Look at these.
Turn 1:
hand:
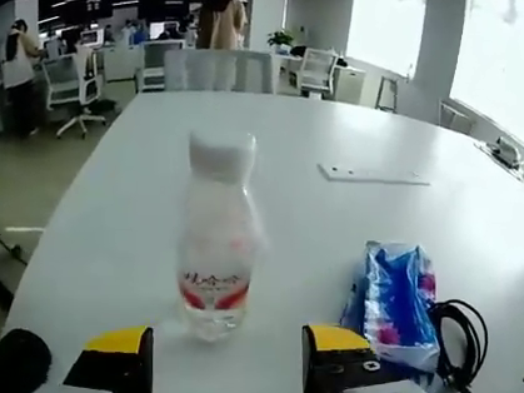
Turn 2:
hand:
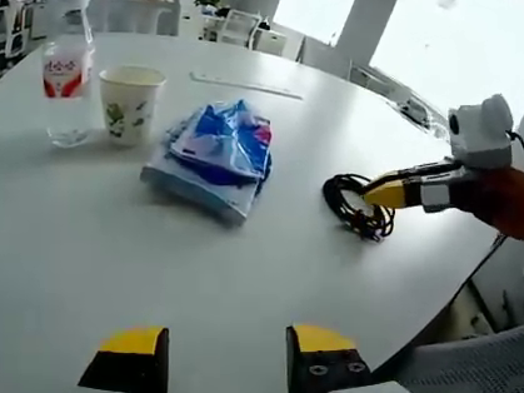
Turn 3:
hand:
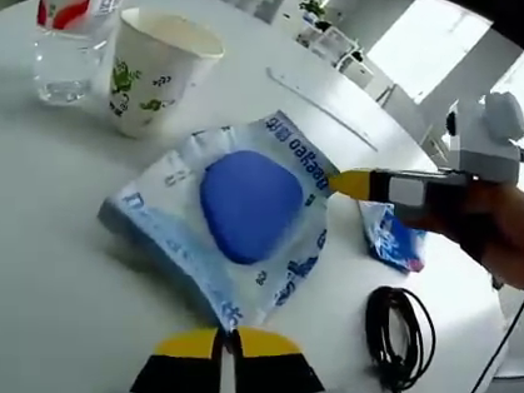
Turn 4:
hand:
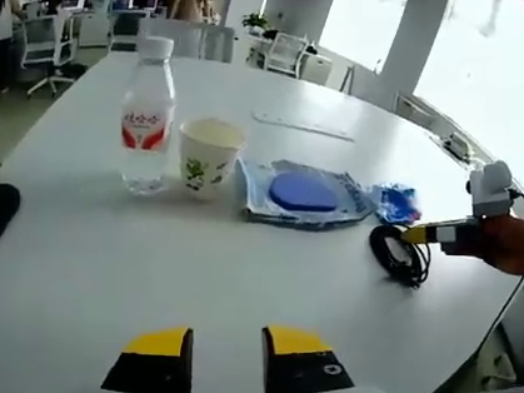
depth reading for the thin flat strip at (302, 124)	62.1 centimetres
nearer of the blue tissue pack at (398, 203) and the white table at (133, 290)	The white table
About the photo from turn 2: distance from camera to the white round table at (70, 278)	14.1 centimetres
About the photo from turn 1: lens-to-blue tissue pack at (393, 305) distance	21.8 centimetres
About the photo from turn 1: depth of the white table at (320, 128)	69.2 centimetres
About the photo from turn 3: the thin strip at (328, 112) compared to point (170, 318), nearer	Point (170, 318)
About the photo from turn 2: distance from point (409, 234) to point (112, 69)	44.4 centimetres
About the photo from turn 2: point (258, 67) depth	78.3 centimetres
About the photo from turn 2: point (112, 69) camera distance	23.5 centimetres
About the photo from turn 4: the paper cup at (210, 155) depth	26.4 centimetres
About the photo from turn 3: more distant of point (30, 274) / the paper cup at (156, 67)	The paper cup at (156, 67)
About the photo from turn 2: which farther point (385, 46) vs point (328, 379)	Point (385, 46)
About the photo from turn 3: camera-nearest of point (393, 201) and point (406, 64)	Point (393, 201)
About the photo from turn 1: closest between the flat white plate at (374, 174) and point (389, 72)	The flat white plate at (374, 174)
